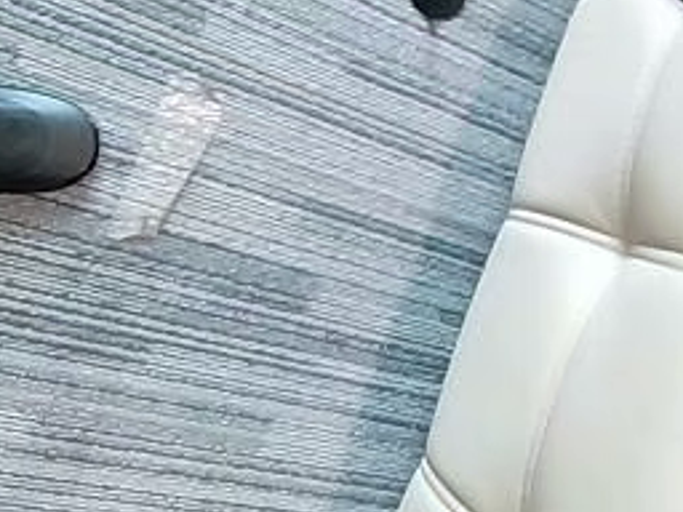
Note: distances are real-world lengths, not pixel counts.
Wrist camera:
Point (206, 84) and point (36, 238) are 14.9 cm apart.
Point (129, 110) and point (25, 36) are 7.8 cm apart.
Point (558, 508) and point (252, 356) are 28.5 cm apart.
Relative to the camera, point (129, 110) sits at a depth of 60.6 cm.
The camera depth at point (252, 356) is 65.3 cm.
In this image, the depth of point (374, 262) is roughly 66.9 cm.
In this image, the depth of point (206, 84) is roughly 61.6 cm.
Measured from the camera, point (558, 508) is 43.7 cm away.
